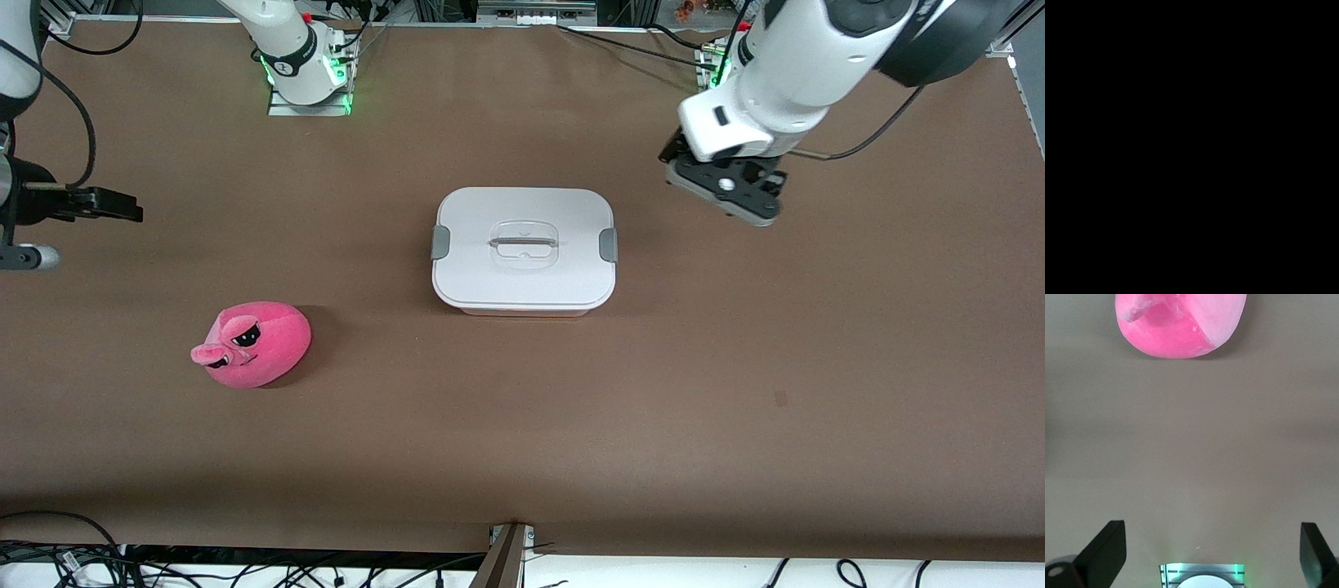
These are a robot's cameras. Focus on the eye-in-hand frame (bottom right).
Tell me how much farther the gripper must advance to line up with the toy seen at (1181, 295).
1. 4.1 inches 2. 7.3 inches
2
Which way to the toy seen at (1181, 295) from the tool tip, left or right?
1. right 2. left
2
